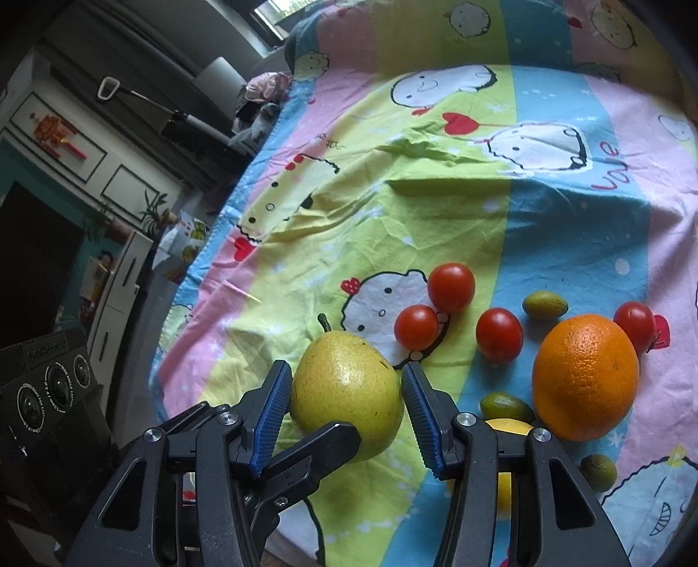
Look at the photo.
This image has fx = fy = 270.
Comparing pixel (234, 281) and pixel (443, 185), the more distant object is pixel (234, 281).
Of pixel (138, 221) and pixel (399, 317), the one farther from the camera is pixel (138, 221).
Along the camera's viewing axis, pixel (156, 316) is 147.4 cm out.
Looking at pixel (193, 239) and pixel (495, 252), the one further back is pixel (193, 239).
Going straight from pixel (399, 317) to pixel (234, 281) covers 20.3 cm.
